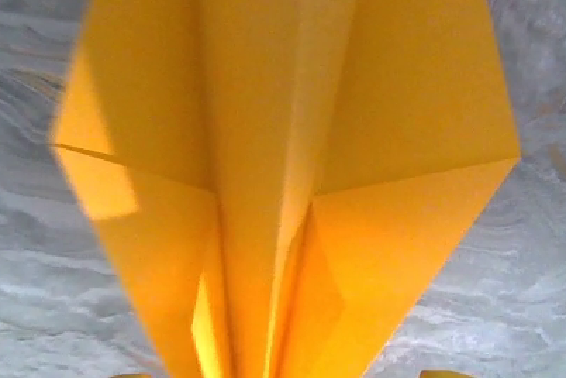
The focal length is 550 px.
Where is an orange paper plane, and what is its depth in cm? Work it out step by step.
Position in the image: (286, 134)
Edges: (86, 213), (510, 115)
Span in pixels = √((510 - 86)² + (213 - 115)²) = 435 px
Physical span ≈ 9.6 cm
Depth = focal length × physical span / span in pixels = 550 × 9.6 / 435 = 12.1 cm
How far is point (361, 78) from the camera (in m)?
0.128
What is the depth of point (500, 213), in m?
0.161
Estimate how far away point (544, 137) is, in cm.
15.8
